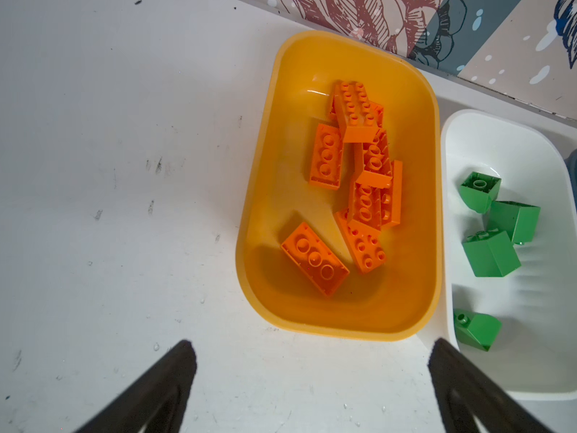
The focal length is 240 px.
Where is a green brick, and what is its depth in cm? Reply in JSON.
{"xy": [494, 260], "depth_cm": 25.5}
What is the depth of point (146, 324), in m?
0.198
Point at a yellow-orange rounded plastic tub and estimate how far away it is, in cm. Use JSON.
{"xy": [383, 304], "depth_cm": 23.9}
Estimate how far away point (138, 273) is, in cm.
20.5
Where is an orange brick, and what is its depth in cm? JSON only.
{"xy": [323, 268], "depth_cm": 22.7}
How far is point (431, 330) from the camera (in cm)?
21.2
